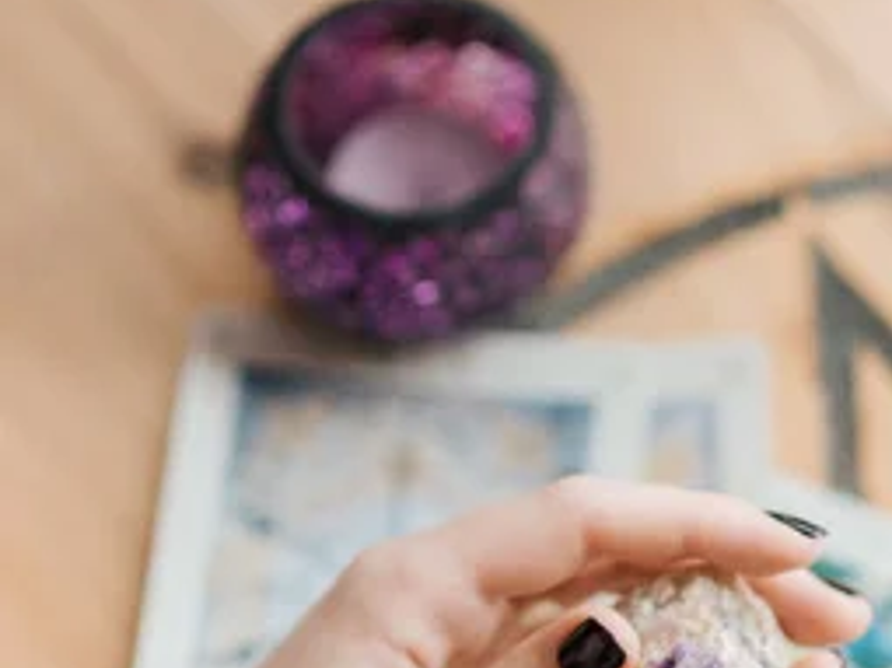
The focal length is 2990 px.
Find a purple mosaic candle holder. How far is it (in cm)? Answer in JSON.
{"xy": [411, 166], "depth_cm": 57.2}
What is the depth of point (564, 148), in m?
0.552
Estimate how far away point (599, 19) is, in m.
0.599
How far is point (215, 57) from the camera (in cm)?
59.5
